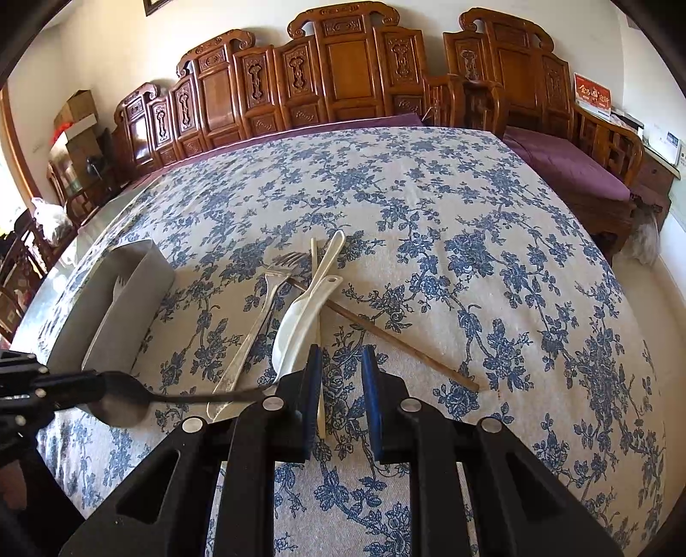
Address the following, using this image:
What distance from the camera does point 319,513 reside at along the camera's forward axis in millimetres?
113

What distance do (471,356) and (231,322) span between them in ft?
0.648

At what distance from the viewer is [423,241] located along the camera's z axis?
0.250m

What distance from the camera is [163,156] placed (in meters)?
1.246

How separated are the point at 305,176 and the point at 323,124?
2.996ft

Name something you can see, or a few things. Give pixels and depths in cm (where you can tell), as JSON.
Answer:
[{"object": "wooden chopstick", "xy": [403, 347], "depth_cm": 17.5}, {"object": "pale chopstick", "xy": [321, 415]}, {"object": "forks", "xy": [262, 317], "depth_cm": 21.7}]

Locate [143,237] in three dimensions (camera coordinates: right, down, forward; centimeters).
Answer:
(-36.5, -9.5, 38.0)

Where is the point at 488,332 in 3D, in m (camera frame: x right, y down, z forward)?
(0.110, 0.033, 0.175)

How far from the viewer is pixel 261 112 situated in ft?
3.493

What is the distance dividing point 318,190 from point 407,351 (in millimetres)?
265

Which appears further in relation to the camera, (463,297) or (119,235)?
(119,235)

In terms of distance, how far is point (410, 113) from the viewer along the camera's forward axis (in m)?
0.962

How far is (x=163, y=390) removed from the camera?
0.590ft

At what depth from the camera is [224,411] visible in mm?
164

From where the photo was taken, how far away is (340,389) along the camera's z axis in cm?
16.8

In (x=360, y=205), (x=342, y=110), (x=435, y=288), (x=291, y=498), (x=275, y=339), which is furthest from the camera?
(x=342, y=110)

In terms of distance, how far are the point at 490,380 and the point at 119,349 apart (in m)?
0.318

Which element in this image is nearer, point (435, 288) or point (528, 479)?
point (528, 479)
